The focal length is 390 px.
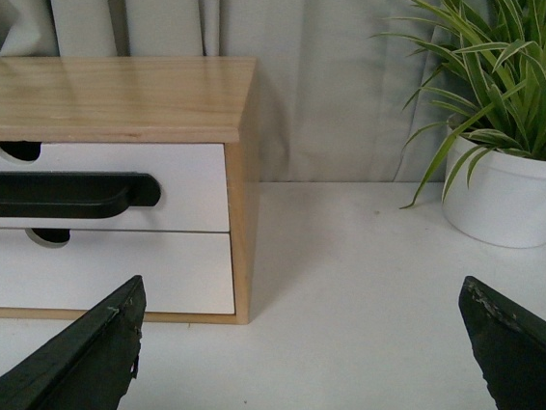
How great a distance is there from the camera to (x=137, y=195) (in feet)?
0.96

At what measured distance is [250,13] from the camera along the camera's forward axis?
1.568 feet

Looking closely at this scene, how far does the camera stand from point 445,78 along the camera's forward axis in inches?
19.54

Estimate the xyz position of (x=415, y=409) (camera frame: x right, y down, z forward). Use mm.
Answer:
(115, 166, 314)

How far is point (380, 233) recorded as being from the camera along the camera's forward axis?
51.6 centimetres

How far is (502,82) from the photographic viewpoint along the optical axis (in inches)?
16.95

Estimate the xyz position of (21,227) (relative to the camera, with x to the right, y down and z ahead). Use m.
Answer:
(-0.209, 0.019, 0.312)

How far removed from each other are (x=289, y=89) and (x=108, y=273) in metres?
0.34

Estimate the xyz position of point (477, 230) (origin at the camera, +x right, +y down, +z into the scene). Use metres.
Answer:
(0.262, 0.032, 0.495)

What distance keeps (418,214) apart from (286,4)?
33.4 centimetres

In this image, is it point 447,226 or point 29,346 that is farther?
point 447,226

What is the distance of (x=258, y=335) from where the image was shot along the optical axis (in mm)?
372

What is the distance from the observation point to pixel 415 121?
558mm

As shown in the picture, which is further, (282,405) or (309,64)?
(309,64)

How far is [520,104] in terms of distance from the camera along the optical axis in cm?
42.2

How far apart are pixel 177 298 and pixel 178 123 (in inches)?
6.77

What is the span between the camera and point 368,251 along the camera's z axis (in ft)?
1.59

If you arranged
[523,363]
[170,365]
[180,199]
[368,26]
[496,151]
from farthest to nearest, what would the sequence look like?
[368,26] > [496,151] > [170,365] > [180,199] > [523,363]

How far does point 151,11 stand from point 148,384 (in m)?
0.42

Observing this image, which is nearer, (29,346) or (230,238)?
(230,238)

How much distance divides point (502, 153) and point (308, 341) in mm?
286

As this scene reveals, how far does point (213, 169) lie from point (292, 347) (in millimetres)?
189

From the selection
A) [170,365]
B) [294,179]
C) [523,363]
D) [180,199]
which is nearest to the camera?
[523,363]
